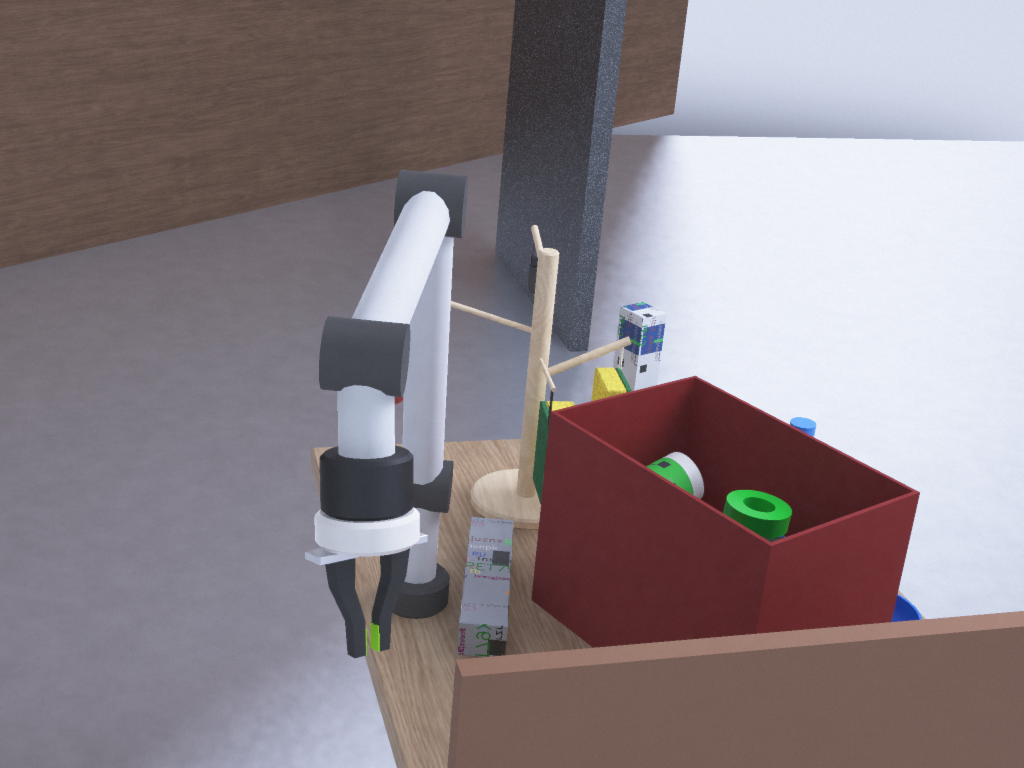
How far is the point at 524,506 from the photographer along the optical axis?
5.388 feet

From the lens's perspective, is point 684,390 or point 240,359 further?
point 240,359

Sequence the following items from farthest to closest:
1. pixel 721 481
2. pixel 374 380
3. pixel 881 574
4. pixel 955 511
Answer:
pixel 955 511 > pixel 721 481 > pixel 881 574 > pixel 374 380

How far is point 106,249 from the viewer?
4.295 m

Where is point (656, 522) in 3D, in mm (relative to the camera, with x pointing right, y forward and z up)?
(133, 1297, -128)

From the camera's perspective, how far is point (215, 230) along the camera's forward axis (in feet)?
14.922

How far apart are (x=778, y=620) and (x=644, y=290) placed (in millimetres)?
3164

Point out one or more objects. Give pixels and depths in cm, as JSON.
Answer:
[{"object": "box", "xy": [486, 588], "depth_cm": 142.6}]

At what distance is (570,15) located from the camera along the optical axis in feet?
12.239

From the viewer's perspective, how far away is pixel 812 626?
127.0 centimetres

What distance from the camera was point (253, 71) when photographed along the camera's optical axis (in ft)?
15.042

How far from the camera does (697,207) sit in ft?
17.255

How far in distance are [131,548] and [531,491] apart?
4.340ft

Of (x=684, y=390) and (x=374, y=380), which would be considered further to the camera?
(x=684, y=390)

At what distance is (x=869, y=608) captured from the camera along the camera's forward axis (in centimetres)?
132.0

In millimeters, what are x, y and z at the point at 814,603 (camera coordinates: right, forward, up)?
(271, 1258, -197)

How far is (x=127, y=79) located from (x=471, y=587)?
320.0 centimetres

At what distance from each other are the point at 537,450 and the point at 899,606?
427 mm
